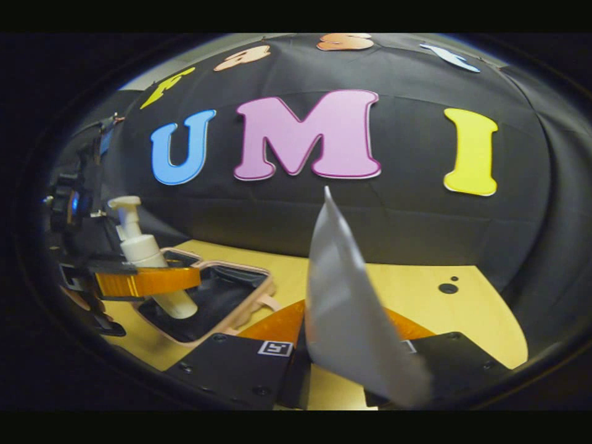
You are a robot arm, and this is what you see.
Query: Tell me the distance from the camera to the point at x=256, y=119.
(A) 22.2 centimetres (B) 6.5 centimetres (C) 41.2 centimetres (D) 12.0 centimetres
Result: C
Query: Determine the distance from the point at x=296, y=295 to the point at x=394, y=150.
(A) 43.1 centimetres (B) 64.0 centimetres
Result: A
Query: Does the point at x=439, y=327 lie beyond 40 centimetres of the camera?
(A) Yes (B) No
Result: B
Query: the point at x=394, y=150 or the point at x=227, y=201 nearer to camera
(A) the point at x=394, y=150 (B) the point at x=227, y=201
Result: A
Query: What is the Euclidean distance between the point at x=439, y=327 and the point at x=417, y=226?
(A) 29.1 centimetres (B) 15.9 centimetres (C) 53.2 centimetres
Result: A
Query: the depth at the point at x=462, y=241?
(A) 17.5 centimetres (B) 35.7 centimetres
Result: B
